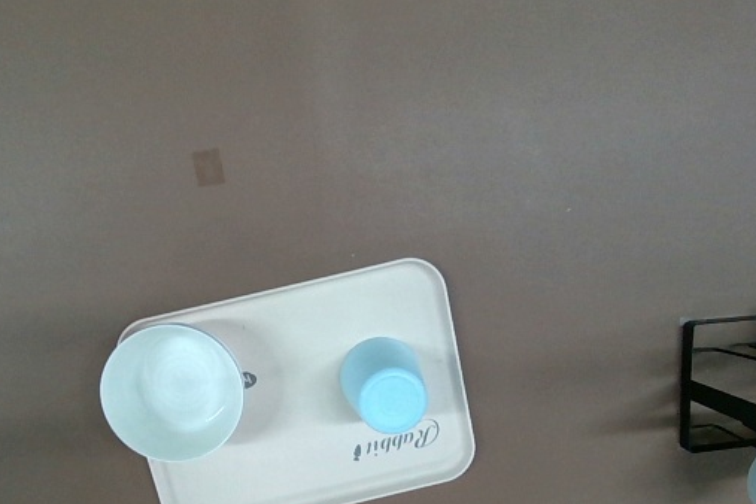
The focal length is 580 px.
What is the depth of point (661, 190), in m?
0.53
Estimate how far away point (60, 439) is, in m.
0.55
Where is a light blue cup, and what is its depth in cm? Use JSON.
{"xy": [380, 376], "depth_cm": 45.8}
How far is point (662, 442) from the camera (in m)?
0.57
